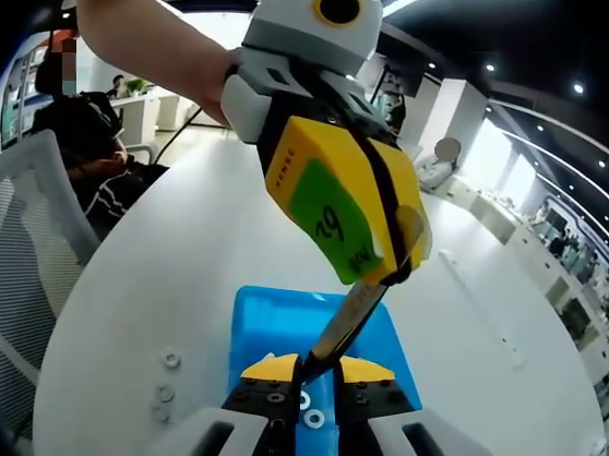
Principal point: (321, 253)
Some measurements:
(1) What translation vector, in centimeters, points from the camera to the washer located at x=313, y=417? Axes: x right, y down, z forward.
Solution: (-0.4, 11.8, 13.7)
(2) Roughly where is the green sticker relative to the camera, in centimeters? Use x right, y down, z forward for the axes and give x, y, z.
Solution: (0.1, -1.1, 5.6)
